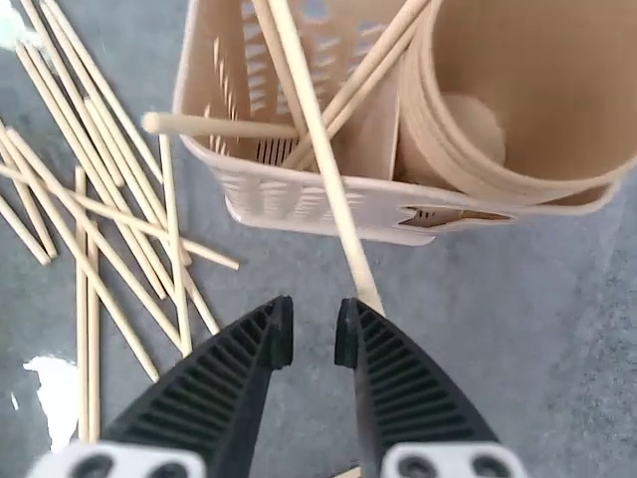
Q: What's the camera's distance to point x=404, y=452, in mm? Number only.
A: 78
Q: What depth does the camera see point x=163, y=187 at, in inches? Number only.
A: 11.5
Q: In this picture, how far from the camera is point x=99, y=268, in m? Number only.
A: 0.278
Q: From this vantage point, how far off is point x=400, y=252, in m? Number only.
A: 0.310
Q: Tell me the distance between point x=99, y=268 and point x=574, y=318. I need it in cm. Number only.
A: 32.2
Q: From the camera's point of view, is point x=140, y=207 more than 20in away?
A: No.
